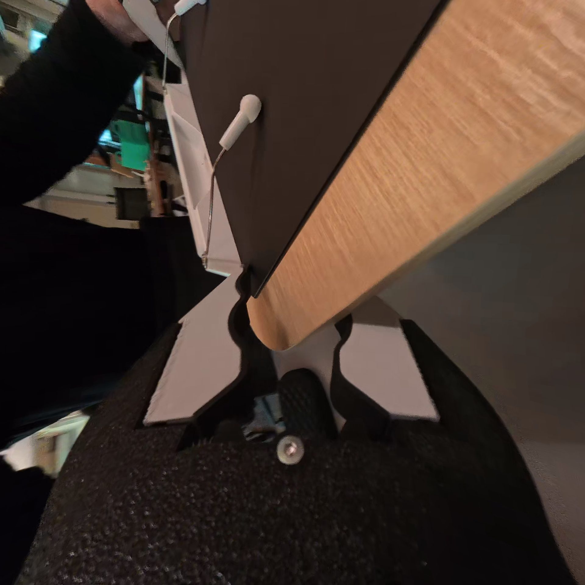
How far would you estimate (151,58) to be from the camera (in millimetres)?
318

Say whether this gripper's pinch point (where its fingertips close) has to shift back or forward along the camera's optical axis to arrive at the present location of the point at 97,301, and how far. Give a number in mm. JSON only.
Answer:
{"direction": "forward", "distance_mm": 270}

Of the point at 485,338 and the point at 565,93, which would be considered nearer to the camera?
the point at 565,93

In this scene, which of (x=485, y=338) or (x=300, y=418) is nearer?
(x=485, y=338)

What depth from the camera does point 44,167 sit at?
14.97 inches

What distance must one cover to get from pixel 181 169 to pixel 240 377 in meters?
0.188

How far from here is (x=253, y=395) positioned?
477 mm

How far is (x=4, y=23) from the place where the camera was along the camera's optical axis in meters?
4.137

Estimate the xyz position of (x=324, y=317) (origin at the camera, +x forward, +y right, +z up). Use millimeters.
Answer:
(94, 12, -10)

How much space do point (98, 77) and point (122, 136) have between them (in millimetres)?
3081

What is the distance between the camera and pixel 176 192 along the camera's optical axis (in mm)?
3567

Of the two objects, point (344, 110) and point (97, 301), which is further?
point (97, 301)

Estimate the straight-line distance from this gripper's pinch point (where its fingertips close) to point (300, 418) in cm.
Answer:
32.4

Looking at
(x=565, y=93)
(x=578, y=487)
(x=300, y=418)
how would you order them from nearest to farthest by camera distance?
(x=565, y=93)
(x=578, y=487)
(x=300, y=418)

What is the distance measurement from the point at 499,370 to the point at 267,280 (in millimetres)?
203

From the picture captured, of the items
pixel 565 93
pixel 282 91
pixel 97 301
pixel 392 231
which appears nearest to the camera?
pixel 565 93

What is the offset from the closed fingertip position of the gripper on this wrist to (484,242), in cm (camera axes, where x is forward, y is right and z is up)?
(4.6, 15.6, 2.7)

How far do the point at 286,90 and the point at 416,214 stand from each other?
8.5cm

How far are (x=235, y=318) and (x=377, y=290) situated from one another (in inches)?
2.09

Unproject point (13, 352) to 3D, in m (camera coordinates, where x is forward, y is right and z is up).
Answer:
(0.340, -0.387, -0.083)

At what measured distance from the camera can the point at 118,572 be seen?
37 millimetres

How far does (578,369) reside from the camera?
0.161 m

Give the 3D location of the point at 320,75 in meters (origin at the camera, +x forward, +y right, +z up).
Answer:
(0.087, 0.010, 0.077)

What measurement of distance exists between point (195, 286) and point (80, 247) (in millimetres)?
204

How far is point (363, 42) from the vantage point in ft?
0.233

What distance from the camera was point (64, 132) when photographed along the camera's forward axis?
355 mm

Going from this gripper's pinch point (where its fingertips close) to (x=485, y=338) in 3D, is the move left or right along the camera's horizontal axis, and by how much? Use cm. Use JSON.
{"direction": "right", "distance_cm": 16.0}
